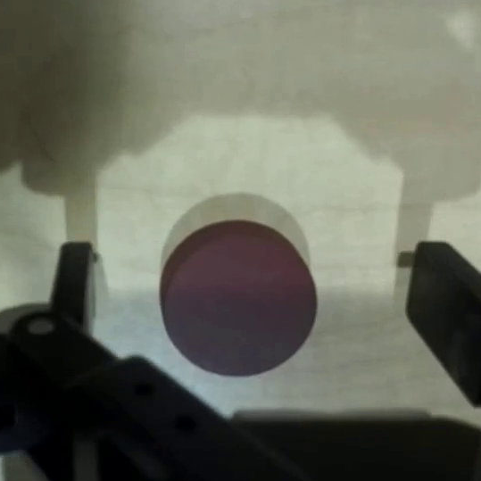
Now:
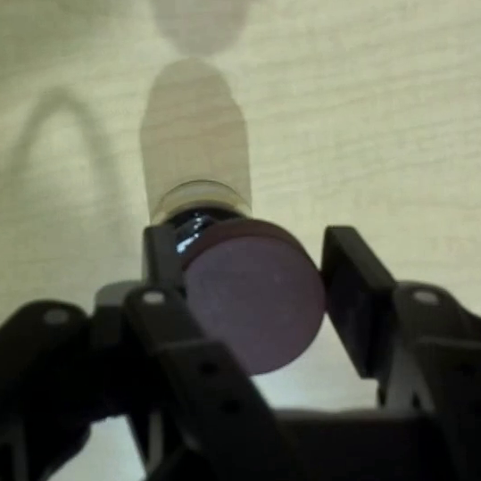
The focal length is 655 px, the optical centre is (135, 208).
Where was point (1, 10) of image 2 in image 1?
out of view
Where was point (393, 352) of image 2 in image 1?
on the gripper
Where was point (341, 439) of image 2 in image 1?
on the gripper
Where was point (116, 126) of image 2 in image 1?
out of view
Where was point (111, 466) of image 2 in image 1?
out of view
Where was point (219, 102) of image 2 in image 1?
hidden
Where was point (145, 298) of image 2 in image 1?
on the gripper
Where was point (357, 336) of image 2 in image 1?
on the gripper
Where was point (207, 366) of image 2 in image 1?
on the gripper
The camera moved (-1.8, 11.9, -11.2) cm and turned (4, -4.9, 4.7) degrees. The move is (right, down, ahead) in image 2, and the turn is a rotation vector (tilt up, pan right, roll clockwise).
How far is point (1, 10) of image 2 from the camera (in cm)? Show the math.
In image 1: out of view, so can't triangulate
Estimated depth ≈ 29.1 cm
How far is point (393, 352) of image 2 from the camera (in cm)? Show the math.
In image 1: it moves with the camera, so can't triangulate
Estimated depth ≈ 12.6 cm
